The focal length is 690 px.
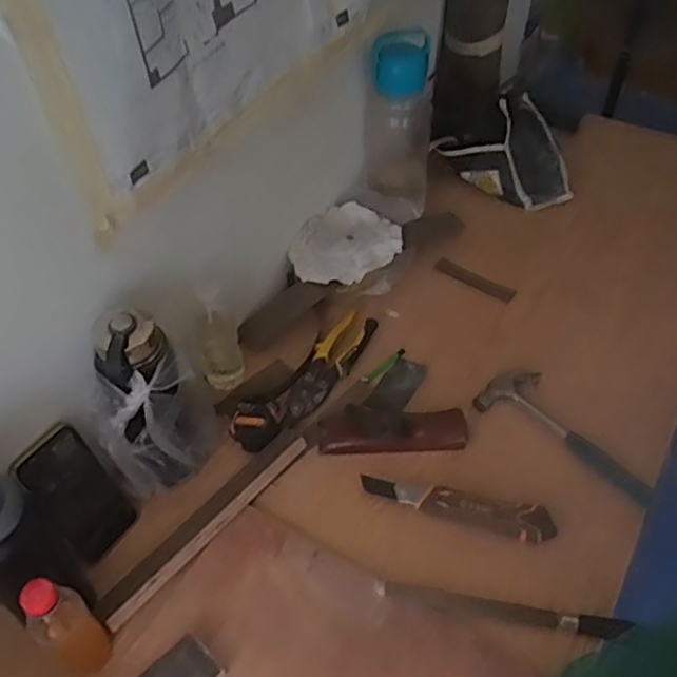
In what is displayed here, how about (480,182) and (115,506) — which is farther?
(480,182)

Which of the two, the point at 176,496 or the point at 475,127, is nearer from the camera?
the point at 176,496

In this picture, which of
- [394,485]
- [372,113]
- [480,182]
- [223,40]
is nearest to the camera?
[223,40]

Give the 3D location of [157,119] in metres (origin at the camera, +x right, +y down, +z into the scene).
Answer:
(-0.181, -0.219, 0.692)

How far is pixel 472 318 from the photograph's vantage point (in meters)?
1.074

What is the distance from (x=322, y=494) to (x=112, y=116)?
0.504 m

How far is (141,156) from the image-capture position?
692mm

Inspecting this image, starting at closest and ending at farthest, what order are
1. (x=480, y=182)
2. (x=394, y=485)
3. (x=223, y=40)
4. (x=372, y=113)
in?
(x=223, y=40), (x=394, y=485), (x=372, y=113), (x=480, y=182)

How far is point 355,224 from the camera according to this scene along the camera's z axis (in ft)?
3.622

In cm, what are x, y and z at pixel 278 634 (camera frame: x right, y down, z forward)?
(-6.5, 32.2, 75.3)

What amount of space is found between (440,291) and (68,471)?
0.601m

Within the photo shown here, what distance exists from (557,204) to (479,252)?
0.179 meters

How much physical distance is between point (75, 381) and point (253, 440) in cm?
24.2

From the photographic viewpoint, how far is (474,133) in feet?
4.165

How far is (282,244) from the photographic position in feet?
3.463

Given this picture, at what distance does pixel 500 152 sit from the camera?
1.155 metres

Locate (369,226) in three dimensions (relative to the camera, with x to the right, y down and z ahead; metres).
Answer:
(0.050, -0.179, 1.105)

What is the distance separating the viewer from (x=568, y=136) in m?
1.412

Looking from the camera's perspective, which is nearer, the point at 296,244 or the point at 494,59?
the point at 296,244

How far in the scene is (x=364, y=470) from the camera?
0.898 m

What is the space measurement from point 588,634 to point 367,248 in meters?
0.588

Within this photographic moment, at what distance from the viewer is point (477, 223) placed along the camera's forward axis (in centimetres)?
127.9

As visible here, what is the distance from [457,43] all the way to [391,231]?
20.37 inches
